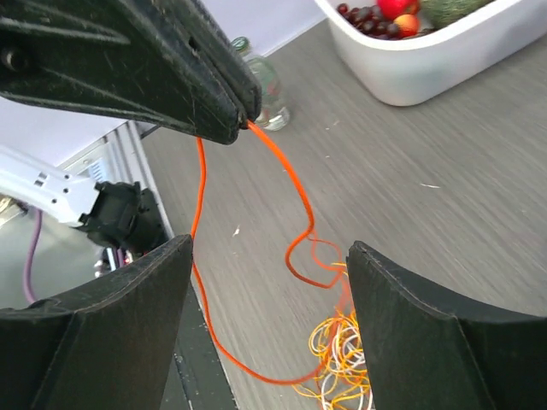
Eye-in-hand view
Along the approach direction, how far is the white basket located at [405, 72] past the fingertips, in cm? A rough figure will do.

34

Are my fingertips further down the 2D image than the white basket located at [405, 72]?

Yes

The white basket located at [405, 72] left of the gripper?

No

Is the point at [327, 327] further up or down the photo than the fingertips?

Down

